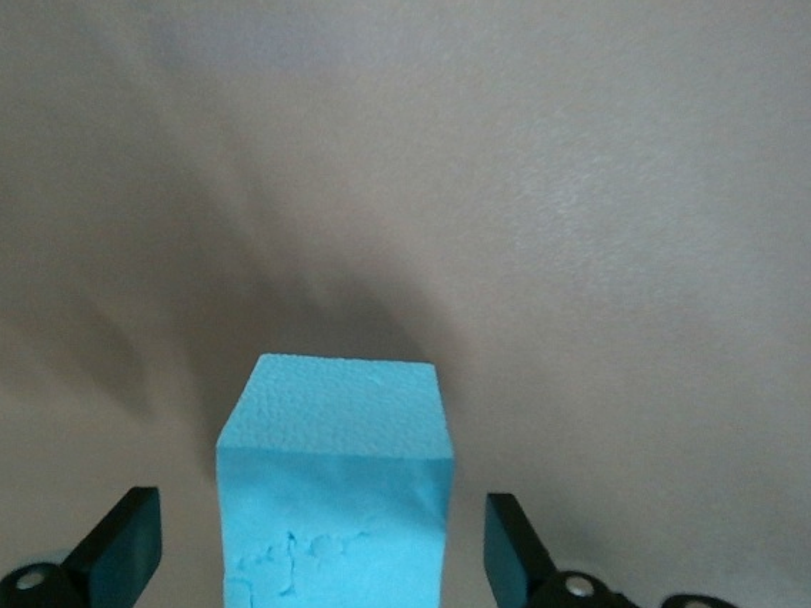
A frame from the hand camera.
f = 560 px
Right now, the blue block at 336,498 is 4.0 cm from the gripper tips.
